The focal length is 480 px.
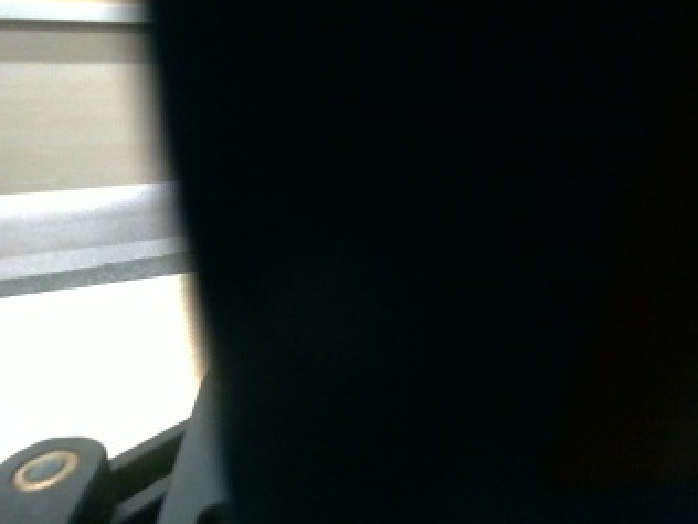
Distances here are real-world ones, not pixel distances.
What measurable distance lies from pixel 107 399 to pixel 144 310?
0.268ft

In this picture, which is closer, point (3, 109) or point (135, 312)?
point (135, 312)

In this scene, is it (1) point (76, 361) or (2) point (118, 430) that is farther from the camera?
(1) point (76, 361)

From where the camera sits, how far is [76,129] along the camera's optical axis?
118.4 centimetres

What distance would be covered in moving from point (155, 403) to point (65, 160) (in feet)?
3.749

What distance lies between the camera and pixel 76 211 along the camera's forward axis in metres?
1.361

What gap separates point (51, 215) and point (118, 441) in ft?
4.254

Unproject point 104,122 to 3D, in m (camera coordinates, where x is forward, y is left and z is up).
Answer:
(1.207, 0.602, 0.345)

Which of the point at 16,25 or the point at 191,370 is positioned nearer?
the point at 191,370

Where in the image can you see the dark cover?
(517, 264)

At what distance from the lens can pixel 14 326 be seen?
335mm

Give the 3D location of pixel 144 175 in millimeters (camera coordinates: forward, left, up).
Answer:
(1329, 556, 235)

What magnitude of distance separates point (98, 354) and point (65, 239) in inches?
49.21

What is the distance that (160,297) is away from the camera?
0.371 meters

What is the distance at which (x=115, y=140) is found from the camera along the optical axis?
1.240 meters

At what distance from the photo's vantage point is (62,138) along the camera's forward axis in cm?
118.1

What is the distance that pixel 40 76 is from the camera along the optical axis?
1.097 metres

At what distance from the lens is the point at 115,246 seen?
144.5cm
